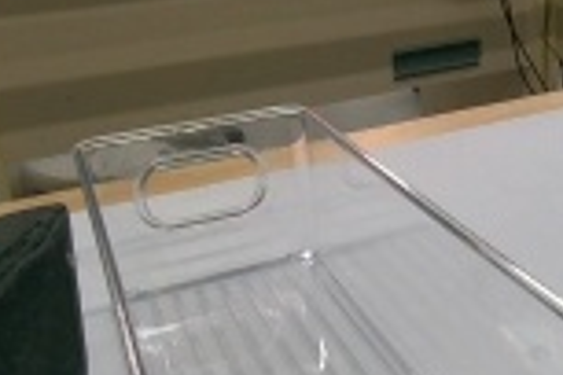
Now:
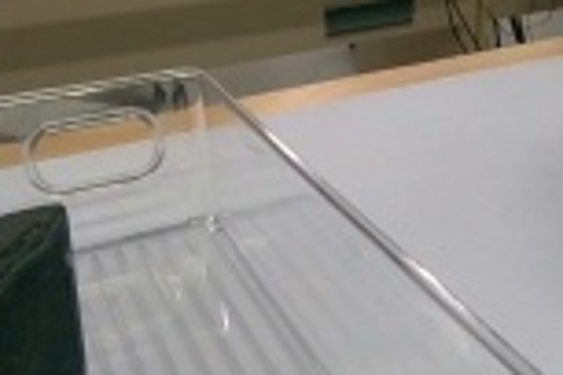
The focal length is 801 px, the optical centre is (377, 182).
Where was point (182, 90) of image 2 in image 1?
[285, 126]
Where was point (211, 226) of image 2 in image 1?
[310, 260]
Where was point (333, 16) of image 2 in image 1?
[400, 60]
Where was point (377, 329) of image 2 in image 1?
[501, 358]
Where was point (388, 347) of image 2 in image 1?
out of view
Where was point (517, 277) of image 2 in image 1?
out of view
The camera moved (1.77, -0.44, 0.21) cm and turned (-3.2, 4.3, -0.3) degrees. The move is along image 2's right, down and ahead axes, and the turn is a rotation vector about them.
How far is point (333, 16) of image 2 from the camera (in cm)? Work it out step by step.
In image 1: (400, 60)
Lens distortion: small
With the camera's turn undone = (400, 60) rotated by (3.2, -4.3, 0.3) degrees = (341, 14)
Shift in x = 341 − 333 = 8 px, too small to triangulate
Depth by eye ≈ 167.2 cm
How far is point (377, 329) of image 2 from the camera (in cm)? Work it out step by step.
In image 1: (501, 358)
Lens distortion: small
With the camera's turn undone = (501, 358) rotated by (3.2, -4.3, 0.3) degrees = (438, 311)
Shift in x = 438 − 377 = 61 px
Pixels from centre = 438 − 377 = 61 px
Depth = (focal length × move right − pixels from centre × move ahead) / shift = (801 × 1.77 − 61 × 0.21) / 61 = (1417.77 − 12.81) / 61 = 1404.96 / 61 = 23.0 cm
